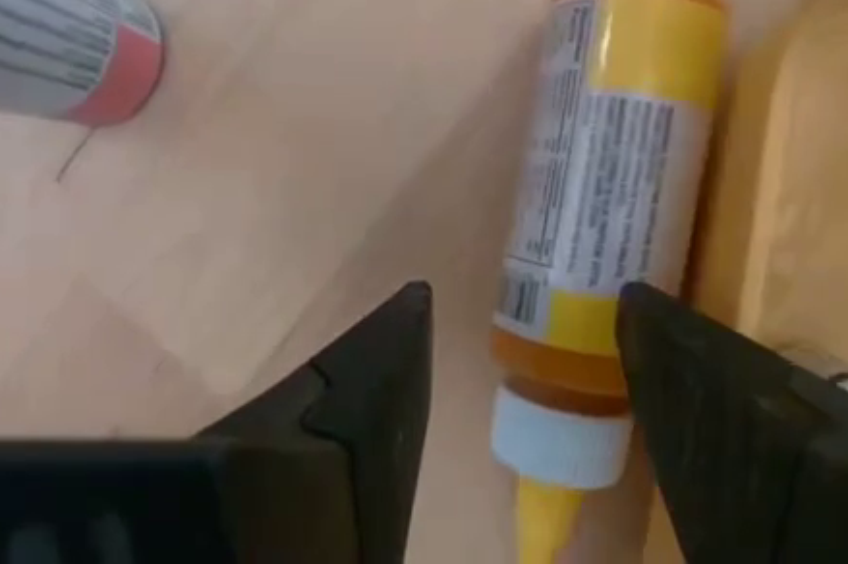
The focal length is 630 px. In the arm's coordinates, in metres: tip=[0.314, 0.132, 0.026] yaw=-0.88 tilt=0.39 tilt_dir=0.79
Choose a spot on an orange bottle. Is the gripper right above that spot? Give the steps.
Orange bottle: at (601, 217)
Where the gripper would land: (513, 313)
Offset right in the picture ≈ 0.016 m
Offset up in the picture ≈ 0.018 m
Picture right, in the arm's axes = (cos(yaw), sin(yaw)) = (cos(-0.88), sin(-0.88)) = (0.637, -0.771)
Picture up, in the arm's axes = (-sin(yaw), cos(yaw)) = (0.771, 0.637)
Move = offset right × picture right + offset up × picture up = 0.016 × (0.637, -0.771) + 0.018 × (0.771, 0.637) = (0.024, -0.001) m
Goal = tip + move = (0.314, 0.132) + (0.024, -0.001) = (0.338, 0.131) m
Distance to move = √(0.024² + (-0.001)²) = 0.024 m
Lined up (within 0.02 m)? 0.024 ≥ 0.02, so no
